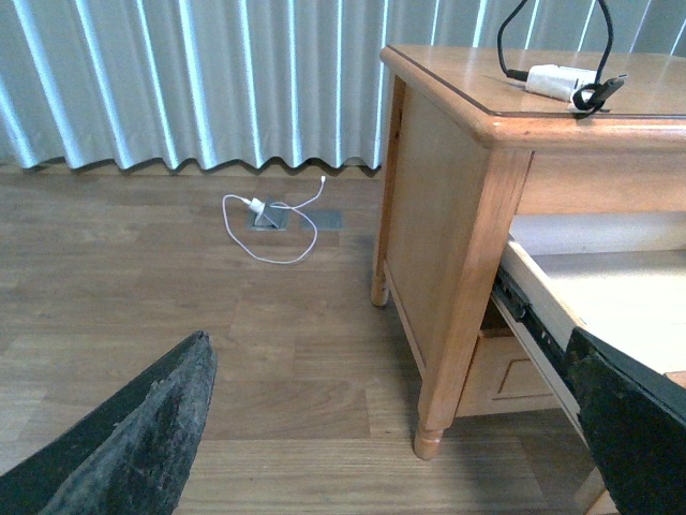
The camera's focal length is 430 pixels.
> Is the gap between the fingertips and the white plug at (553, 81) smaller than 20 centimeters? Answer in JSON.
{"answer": false}
